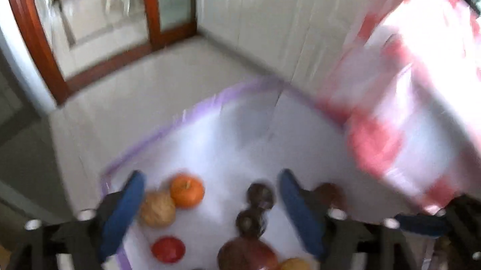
Across, is the orange bigger than 9 centimetres? No.
Would you say the small red tomato or the orange is farther from the camera? The orange.
What is the Euclidean distance between the orange located at x=186, y=190 and the small red tomato located at x=168, y=249, in cm? 7.5 centimetres.
